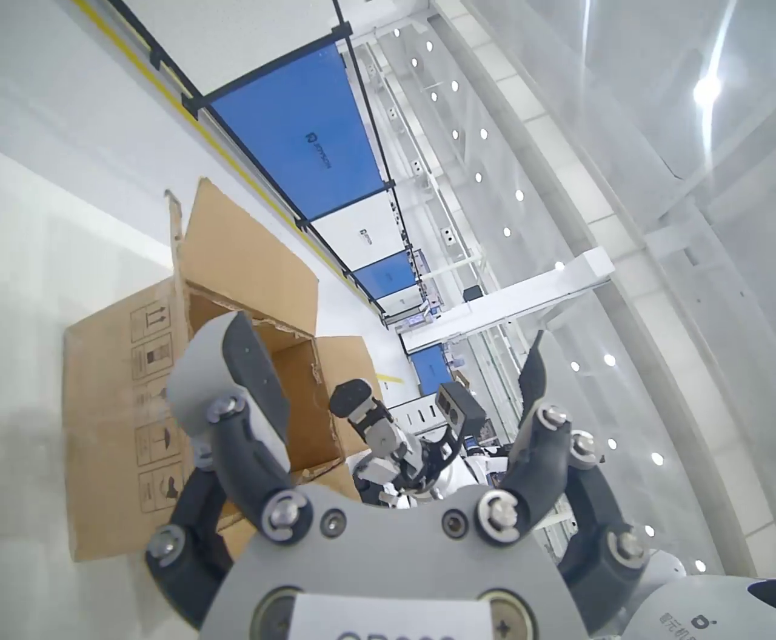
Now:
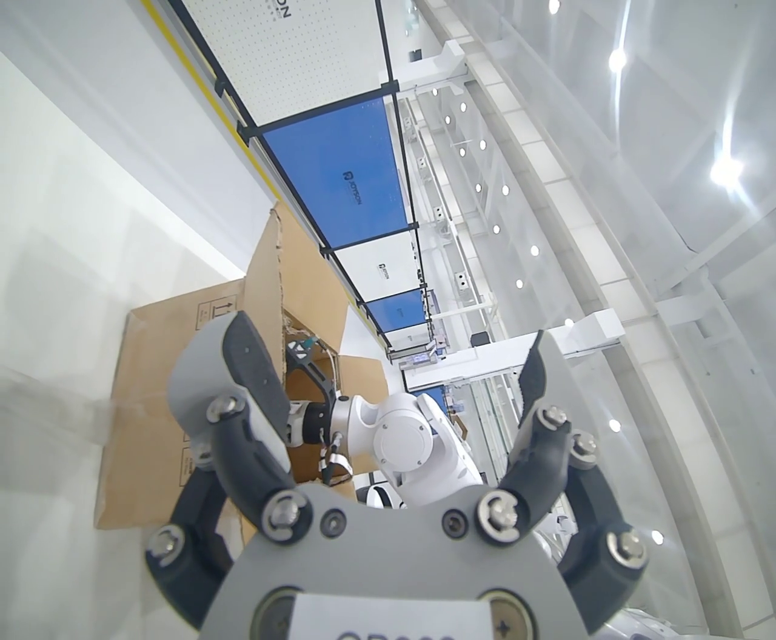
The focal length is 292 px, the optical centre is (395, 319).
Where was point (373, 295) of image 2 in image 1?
[359, 263]
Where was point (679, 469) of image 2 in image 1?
[675, 395]
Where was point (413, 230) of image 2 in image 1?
[390, 189]
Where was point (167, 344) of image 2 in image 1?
[107, 361]
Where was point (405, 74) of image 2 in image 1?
[361, 16]
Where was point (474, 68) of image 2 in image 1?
[436, 1]
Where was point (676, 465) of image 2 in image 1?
[672, 391]
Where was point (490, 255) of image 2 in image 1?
[474, 205]
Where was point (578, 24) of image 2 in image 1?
out of view
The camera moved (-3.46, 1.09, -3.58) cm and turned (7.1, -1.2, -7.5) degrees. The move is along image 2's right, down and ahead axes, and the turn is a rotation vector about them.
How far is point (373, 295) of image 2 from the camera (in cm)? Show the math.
In image 1: (359, 263)
Lens distortion: small
Corrected for the turn = (359, 263) rotated by (-7.1, 1.2, 7.5) degrees = (371, 296)
Disparity in x = 371 - 373 = -2 px, too small to triangulate
Estimated depth ≈ 444.5 cm
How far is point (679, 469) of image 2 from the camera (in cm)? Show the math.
In image 1: (675, 395)
Lens distortion: too large to triangulate
Estimated depth ≈ 483.1 cm
